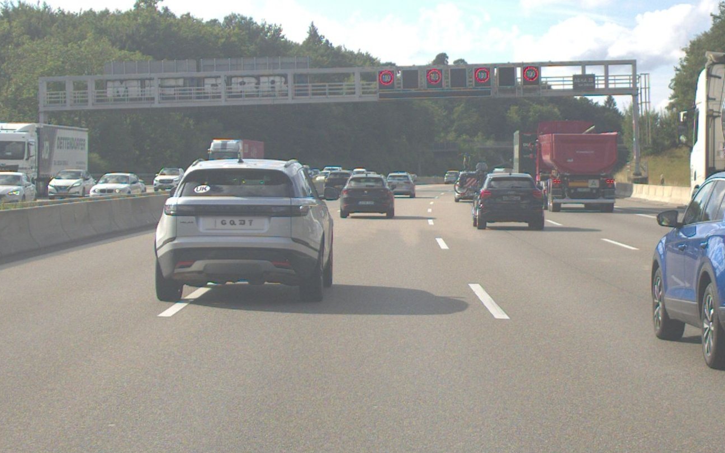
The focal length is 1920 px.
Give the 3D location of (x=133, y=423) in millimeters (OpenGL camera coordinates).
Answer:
(-1376, -1174, -11560)

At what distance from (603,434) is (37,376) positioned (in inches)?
188

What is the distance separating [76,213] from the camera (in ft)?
129

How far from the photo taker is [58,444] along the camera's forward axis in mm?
10602

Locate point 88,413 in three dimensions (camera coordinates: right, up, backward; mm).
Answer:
(-1698, -1151, -11929)

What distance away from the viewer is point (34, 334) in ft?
57.6

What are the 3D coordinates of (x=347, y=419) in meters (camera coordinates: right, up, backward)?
(-0.09, -1.18, -11.79)

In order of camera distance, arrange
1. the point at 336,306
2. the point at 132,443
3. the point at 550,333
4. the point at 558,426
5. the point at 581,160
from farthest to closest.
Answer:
the point at 581,160
the point at 336,306
the point at 550,333
the point at 558,426
the point at 132,443

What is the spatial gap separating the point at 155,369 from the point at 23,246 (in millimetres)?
19217

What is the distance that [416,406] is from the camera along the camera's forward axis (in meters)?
12.5

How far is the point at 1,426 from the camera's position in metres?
11.3

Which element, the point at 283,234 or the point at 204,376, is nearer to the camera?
the point at 204,376

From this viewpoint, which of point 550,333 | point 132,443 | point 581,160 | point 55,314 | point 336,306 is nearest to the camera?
point 132,443

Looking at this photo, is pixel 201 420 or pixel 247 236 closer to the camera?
pixel 201 420

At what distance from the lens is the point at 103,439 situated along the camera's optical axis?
427 inches

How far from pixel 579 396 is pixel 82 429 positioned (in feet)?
11.9

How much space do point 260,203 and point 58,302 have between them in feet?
10.0

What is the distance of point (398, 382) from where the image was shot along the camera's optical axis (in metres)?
13.8

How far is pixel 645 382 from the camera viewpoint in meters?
13.8

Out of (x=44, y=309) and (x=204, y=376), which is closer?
(x=204, y=376)

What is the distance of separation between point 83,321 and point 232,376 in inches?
197

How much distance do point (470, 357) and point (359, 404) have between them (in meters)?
3.25

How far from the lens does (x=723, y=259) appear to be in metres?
14.7
